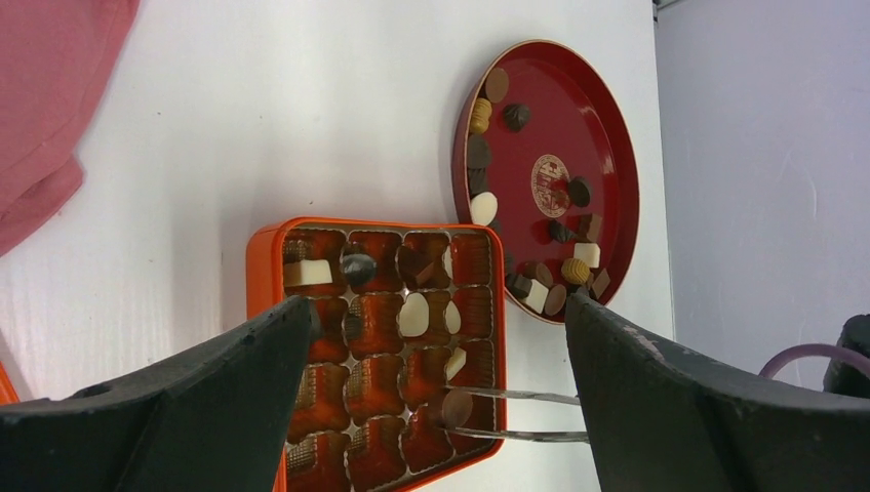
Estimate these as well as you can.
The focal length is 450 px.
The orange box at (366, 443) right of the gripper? No
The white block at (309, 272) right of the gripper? No
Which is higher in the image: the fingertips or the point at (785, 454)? The fingertips
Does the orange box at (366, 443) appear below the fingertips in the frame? Yes
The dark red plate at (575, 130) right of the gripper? Yes
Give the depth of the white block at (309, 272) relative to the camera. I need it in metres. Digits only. 0.282
